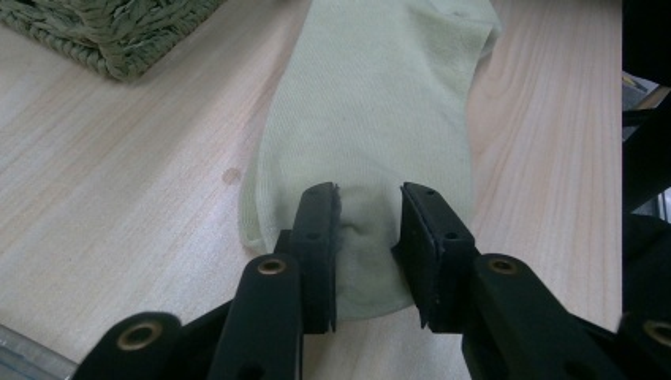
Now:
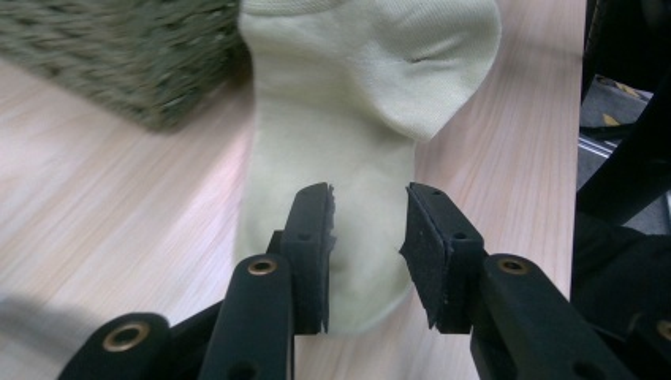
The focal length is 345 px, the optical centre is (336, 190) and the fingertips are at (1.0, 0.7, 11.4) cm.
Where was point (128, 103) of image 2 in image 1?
[78, 40]
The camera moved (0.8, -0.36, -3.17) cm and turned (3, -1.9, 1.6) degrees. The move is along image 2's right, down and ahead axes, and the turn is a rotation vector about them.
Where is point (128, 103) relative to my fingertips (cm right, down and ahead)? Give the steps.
In image 1: (78, 40)
Lens distortion: small
Corrected for the turn = (78, 40) rotated by (-3, 1.9, -1.6) degrees = (97, 71)
Disparity in y = 71 − 103 = -32 px
Pixels from centre = 71 − 190 = -119 px
Depth = (focal length × move down − pixels from centre × move ahead) ÷ disparity = (345 × (-0.36) − (-119) × (-3.17)) ÷ (-32) = (-124.2 − 377.23) ÷ (-32) = -501.43 ÷ (-32) = 15.7 cm
Right of the camera = (x − centre x) × depth ÷ focal length = (128 − 336) × 15.7 ÷ 345 = -9.5 cm
Down from the camera = (y − centre y) × depth ÷ focal length = (103 − 190) × 15.7 ÷ 345 = -4.0 cm
Offset = (right, down, depth) − fingertips = (-9.5, -4.0, 15.7) − (1.0, 0.7, 11.4) = (-10.5, -4.7, 4.3) cm
Would closing now pinch that exact spot? no
